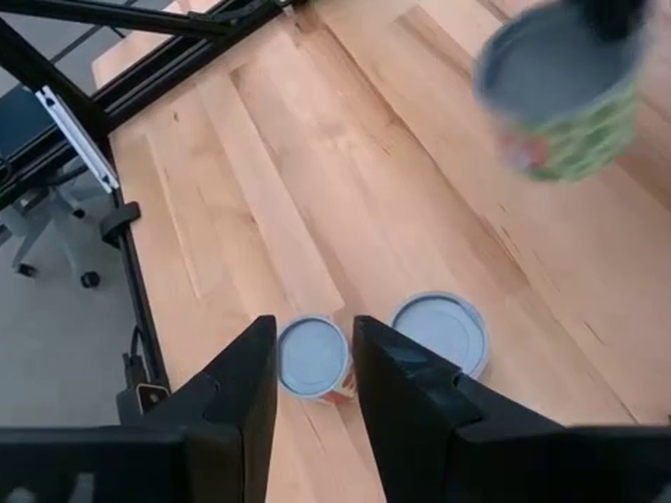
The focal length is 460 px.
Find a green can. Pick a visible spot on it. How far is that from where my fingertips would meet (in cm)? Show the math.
Where the fingertips would meet: at (323, 332), depth ≈ 10.9 cm
Green can: at (555, 77), depth ≈ 20.0 cm
Forward = object depth − fingertip depth = 20.0 − 10.9 = 9.1 cm
Right of the fingertips ≈ 11.2 cm
Down from the fingertips ≈ -9.8 cm
Total distance = √(forward² + right² + down²) = √(9.1² + 11.2² + (-9.8)²) = 17.4 cm
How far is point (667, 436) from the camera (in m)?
0.035
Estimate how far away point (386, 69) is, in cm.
50.0
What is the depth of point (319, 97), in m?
0.523
